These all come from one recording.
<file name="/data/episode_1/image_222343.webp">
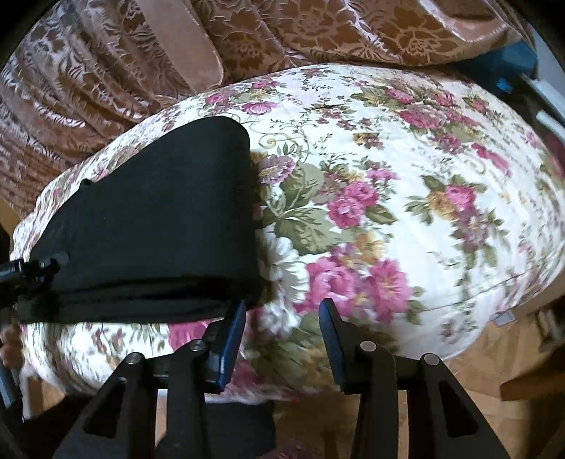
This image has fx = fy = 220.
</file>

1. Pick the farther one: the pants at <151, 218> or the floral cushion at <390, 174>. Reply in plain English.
Of the pants at <151, 218> and the floral cushion at <390, 174>, the one sitting further away is the floral cushion.
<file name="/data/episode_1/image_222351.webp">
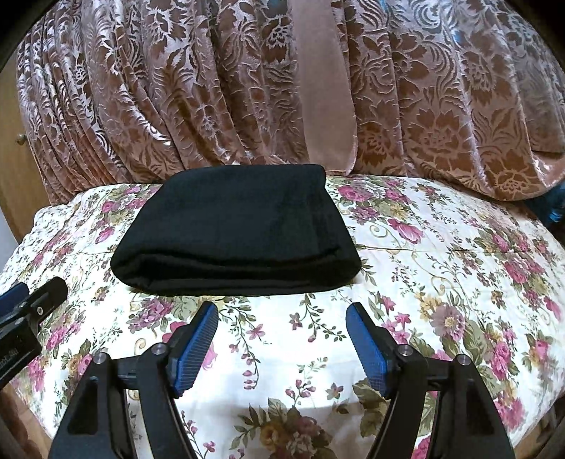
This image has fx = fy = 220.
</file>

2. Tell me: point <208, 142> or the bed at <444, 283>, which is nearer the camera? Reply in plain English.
Of point <208, 142> and the bed at <444, 283>, nearest the camera position is the bed at <444, 283>.
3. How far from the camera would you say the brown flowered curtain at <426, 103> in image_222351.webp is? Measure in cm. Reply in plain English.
The brown flowered curtain at <426, 103> in image_222351.webp lies at roughly 36.6 centimeters from the camera.
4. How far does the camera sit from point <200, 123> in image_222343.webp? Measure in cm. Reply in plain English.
The picture puts point <200, 123> in image_222343.webp at a depth of 19.1 centimeters.
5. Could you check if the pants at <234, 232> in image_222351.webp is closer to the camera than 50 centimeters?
Yes
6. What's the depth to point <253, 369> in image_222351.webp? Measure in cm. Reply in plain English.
The camera sees point <253, 369> in image_222351.webp at a depth of 15.9 centimeters.
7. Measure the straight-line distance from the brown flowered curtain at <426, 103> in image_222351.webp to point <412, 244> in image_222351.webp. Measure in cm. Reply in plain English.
Straight-line distance, the brown flowered curtain at <426, 103> in image_222351.webp to point <412, 244> in image_222351.webp: 35.1 centimeters.
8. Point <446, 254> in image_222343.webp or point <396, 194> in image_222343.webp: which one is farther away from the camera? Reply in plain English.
Between point <396, 194> in image_222343.webp and point <446, 254> in image_222343.webp, the one that lies farther from the camera is point <396, 194> in image_222343.webp.
